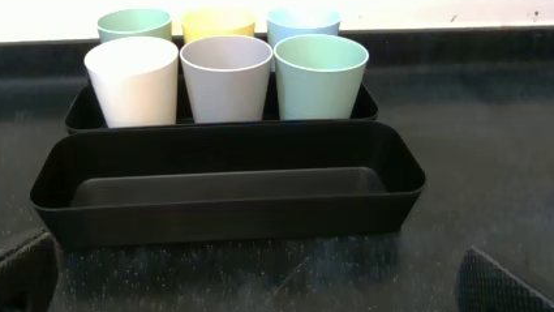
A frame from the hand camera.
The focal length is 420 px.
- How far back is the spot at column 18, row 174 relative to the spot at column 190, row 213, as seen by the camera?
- Approx. 8cm
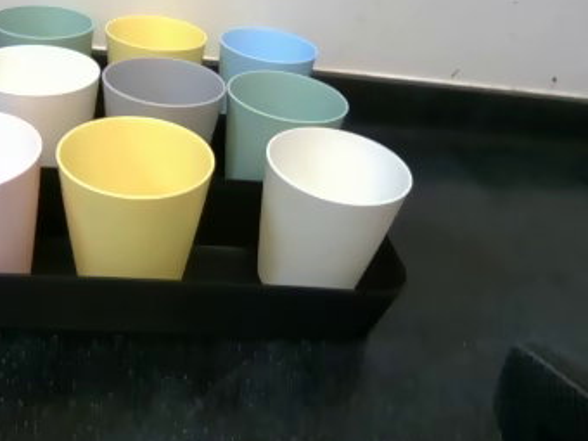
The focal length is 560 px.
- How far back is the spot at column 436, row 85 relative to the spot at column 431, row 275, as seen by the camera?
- Approx. 17cm
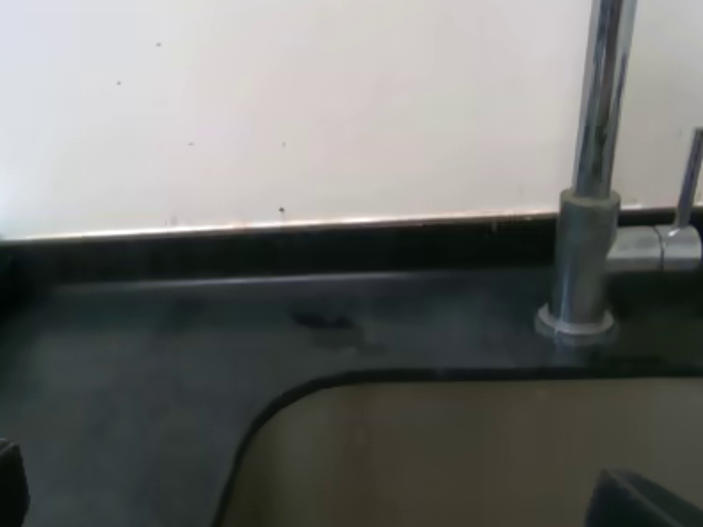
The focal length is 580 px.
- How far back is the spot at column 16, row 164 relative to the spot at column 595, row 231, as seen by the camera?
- Approx. 11cm
